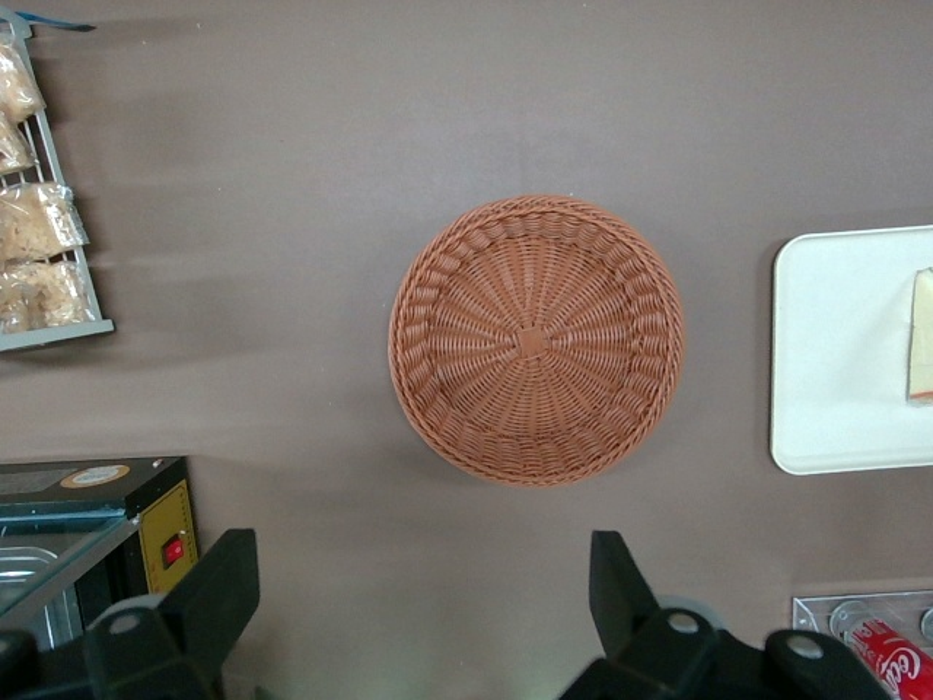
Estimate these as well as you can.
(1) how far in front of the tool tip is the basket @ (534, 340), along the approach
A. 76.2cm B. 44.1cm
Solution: B.
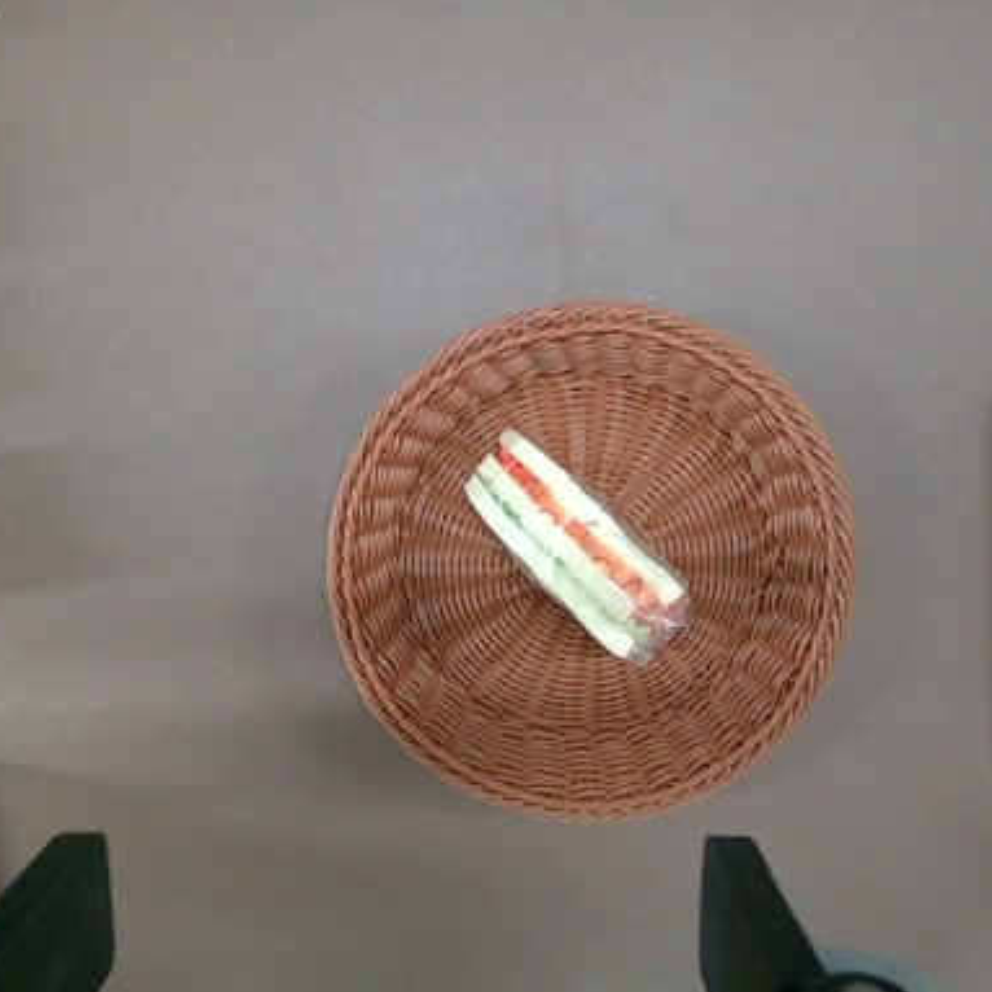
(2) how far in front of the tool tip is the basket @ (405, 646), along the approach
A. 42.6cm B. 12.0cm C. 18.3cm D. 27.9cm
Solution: A.
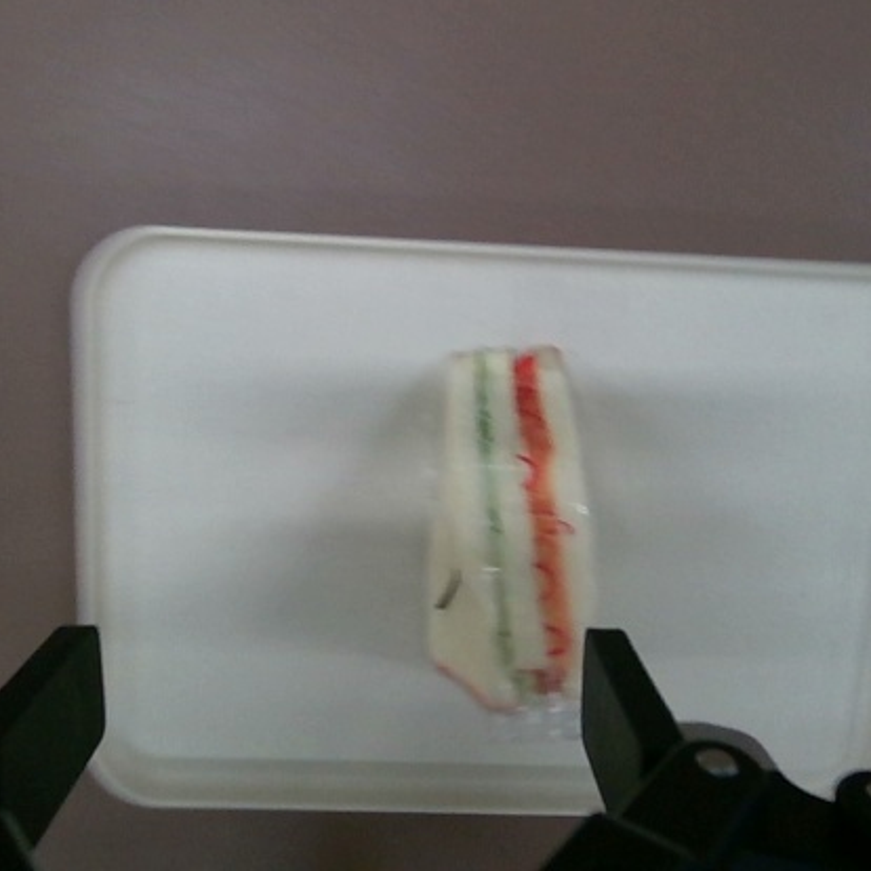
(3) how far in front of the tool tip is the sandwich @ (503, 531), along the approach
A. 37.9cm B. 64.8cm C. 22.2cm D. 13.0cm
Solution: D.
